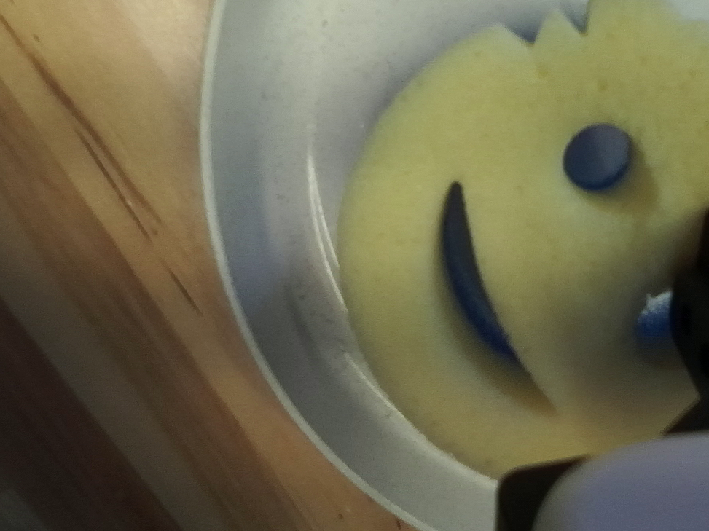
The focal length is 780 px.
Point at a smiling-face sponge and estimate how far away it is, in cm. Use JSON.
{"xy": [530, 242], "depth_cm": 15.5}
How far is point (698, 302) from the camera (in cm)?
13.8
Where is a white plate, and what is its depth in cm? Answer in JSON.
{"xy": [325, 140], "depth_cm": 19.3}
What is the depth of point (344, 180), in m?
0.197
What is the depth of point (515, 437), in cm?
16.5
